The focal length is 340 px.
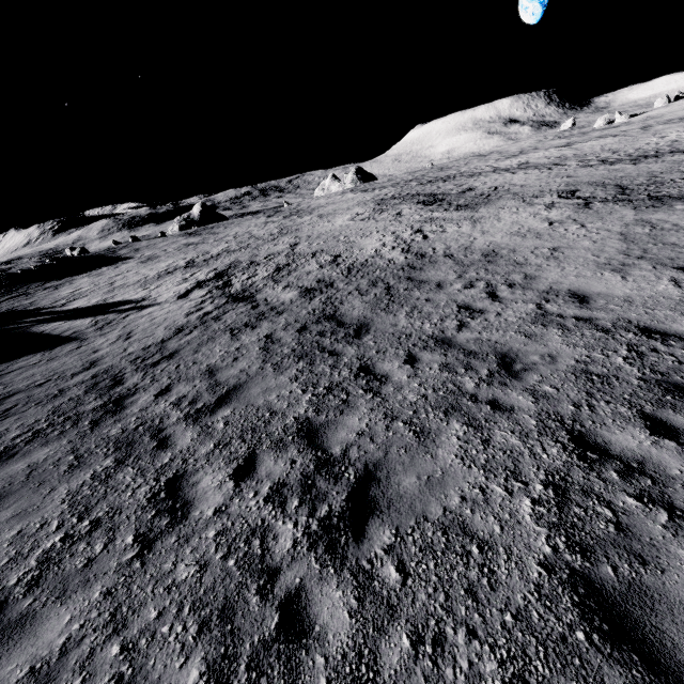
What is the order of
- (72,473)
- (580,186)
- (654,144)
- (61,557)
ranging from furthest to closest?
(654,144) → (580,186) → (72,473) → (61,557)

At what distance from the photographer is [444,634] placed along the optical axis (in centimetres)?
286

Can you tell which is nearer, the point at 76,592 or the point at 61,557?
the point at 76,592

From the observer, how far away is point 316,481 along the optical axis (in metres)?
4.68

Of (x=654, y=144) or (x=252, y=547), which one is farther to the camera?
(x=654, y=144)

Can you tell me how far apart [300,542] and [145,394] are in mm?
6053

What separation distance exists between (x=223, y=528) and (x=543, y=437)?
14.5 ft

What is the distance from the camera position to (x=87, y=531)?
445 centimetres

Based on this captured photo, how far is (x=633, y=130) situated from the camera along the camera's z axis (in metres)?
48.6

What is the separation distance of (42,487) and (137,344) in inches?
289

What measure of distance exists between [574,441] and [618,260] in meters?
9.05

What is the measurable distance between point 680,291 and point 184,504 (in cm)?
1138

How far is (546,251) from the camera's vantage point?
12.8 metres

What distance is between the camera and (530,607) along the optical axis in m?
2.94

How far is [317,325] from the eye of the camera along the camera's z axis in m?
10.6

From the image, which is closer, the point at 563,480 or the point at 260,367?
the point at 563,480

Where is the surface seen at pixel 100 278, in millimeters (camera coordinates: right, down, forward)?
(-23497, -6200, 33344)

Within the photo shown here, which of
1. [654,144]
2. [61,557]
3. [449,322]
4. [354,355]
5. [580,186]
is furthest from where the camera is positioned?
[654,144]

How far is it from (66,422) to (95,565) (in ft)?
15.2

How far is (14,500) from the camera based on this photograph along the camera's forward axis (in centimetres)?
520

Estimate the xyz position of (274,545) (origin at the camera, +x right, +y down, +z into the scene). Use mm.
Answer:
(-771, 2314, 3887)

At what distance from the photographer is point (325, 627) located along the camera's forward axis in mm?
3045

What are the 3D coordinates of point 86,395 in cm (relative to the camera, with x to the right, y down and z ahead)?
(-640, 135, 855)
